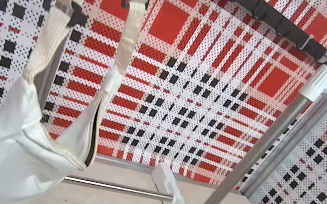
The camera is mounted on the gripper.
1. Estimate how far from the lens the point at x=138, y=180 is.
About 66.8 cm.
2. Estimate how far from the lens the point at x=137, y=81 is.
About 65.2 cm.
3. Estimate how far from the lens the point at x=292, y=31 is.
About 66.7 cm.
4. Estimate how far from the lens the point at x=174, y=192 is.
About 63.5 cm.
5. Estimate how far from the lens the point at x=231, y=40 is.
About 67.8 cm.
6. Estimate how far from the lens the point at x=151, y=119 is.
About 72.8 cm.
